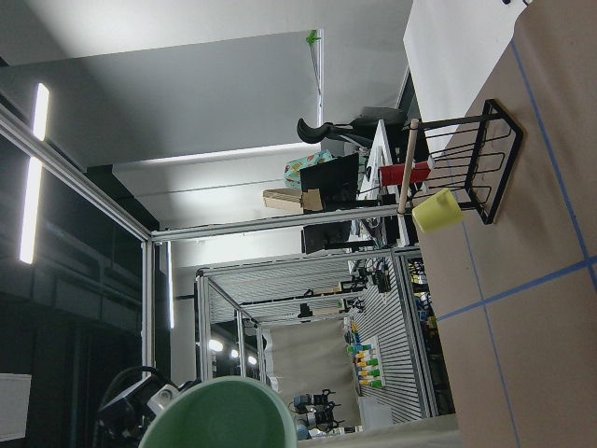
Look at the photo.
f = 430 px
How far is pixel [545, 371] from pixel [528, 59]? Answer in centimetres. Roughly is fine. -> 54 centimetres
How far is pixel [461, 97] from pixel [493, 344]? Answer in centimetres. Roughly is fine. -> 68 centimetres
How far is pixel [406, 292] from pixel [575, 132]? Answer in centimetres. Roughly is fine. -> 155 centimetres
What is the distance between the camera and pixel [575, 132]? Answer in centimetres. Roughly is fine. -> 61 centimetres
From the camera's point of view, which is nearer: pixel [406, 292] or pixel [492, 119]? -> pixel [492, 119]
